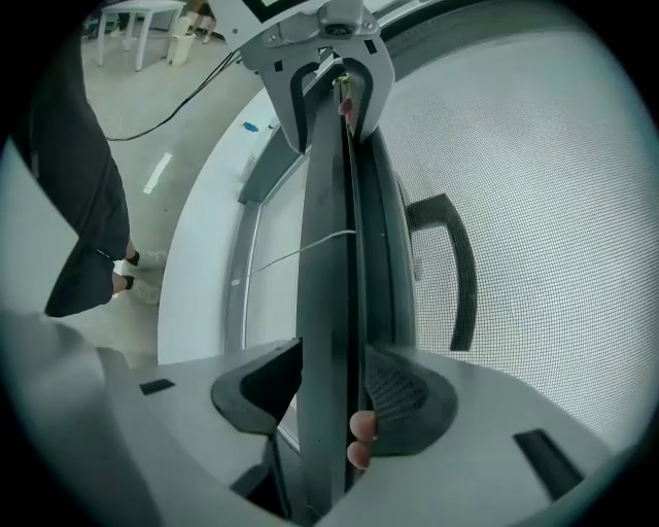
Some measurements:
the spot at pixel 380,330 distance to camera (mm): 105
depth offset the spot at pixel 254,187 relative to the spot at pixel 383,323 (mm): 429
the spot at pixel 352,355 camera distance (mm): 104
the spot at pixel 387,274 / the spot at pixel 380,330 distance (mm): 42
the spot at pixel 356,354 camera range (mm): 104
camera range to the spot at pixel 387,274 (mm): 111
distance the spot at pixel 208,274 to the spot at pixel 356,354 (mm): 650
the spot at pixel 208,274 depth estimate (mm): 514
